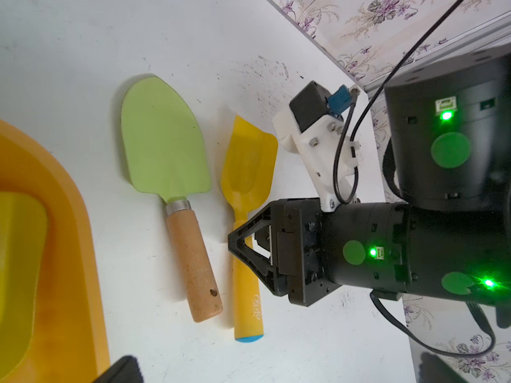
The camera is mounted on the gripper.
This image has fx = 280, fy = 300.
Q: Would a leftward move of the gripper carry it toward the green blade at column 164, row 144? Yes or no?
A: Yes.
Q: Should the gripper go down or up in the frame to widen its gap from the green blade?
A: Down.
